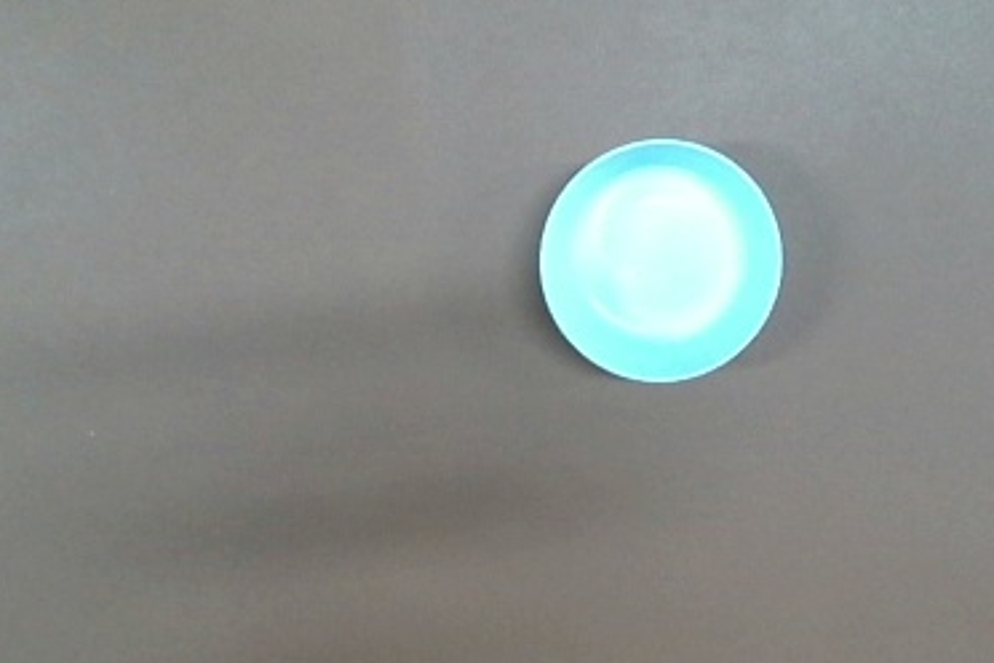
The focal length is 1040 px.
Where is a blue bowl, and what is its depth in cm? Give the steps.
Position in the image: (658, 236)
Edge pixels: (541, 260), (781, 260)
Apparent span = 781 - 541 = 240 px
Actual span ≈ 12.5 cm
Distance from the camera = focal length * actual span / apparent span = 1040 * 12.5 / 240 = 54.2 cm
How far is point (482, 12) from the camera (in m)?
0.53
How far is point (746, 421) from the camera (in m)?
0.58
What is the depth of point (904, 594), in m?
0.60
